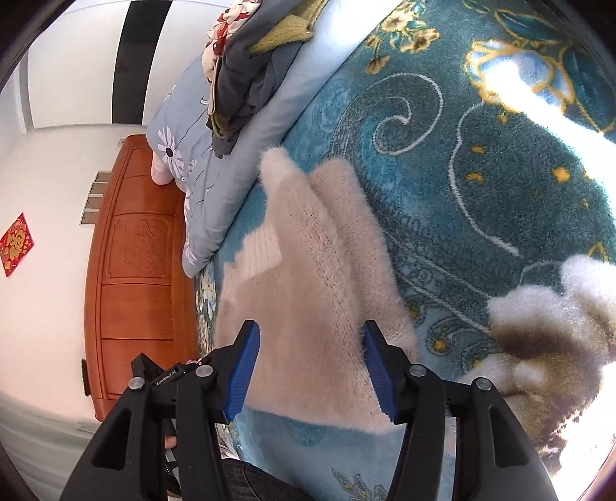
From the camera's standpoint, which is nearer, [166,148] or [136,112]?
[166,148]

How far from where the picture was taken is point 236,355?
8.8 cm

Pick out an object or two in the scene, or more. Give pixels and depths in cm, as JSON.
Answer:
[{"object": "orange wooden headboard", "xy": [134, 270], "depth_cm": 93.0}]

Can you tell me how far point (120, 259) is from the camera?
0.906 meters

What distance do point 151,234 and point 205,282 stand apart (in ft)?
1.721

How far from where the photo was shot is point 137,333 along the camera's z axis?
0.848 metres

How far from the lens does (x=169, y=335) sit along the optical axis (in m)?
0.929

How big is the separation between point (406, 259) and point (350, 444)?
0.178 meters

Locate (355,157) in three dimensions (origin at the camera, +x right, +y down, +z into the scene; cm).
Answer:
(4.3, -9.6, 19.2)

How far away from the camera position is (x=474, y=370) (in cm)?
9.8

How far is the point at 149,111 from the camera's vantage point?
1187mm

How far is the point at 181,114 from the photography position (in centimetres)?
70.7

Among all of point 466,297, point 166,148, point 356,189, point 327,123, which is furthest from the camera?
point 166,148

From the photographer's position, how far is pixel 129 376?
760 millimetres

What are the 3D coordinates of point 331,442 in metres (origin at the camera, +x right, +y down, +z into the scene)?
(0.025, 0.187, 0.198)

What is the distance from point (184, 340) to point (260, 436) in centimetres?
76.5

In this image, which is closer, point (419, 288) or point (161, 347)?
point (419, 288)

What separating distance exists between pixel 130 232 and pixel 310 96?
1.169 metres
